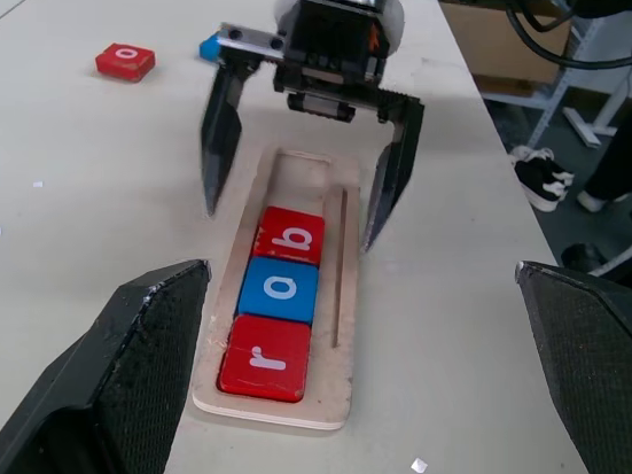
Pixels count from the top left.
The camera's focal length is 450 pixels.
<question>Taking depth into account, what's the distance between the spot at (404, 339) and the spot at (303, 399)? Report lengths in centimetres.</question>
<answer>about 6 centimetres</answer>
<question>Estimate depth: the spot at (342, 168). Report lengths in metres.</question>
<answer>about 0.27 metres</answer>
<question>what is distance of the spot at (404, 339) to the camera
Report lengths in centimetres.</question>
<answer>about 20 centimetres</answer>
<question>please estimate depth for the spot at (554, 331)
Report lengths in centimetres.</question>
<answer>about 9 centimetres</answer>
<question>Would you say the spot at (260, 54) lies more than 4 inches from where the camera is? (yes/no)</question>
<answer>yes</answer>
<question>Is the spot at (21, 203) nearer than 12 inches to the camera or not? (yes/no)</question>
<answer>yes</answer>
